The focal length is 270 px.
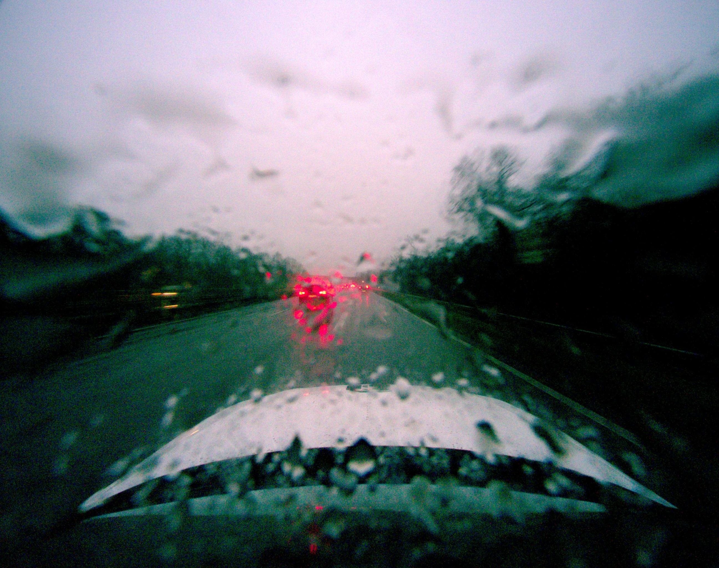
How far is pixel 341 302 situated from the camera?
15.5 metres

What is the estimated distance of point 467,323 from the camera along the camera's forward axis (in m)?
9.99

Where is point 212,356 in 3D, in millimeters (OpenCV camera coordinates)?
(-3344, 1609, 5905)

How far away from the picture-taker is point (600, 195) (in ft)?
18.9

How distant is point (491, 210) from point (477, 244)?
33.7 inches

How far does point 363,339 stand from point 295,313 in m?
8.78

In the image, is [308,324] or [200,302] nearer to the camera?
[308,324]

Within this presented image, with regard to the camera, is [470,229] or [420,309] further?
[420,309]

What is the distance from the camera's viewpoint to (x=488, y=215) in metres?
6.71

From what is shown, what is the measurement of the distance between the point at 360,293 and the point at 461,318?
3010 centimetres

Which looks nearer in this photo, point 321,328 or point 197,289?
point 321,328

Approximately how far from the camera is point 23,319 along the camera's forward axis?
7883 millimetres

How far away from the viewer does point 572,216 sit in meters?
6.05

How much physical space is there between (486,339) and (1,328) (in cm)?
1331

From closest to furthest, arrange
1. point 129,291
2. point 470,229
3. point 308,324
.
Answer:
point 470,229
point 129,291
point 308,324

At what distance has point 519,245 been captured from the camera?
648cm

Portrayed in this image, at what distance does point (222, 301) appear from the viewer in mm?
19389

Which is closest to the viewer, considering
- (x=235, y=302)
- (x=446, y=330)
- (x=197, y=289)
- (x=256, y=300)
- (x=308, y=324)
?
(x=446, y=330)

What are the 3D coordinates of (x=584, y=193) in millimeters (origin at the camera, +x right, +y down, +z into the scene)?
(4845, -1946, 5942)

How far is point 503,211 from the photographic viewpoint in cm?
662

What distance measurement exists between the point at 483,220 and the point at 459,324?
168 inches

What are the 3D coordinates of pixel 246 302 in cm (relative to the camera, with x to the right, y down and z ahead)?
(-973, 166, 2212)

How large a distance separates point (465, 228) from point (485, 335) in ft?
9.84
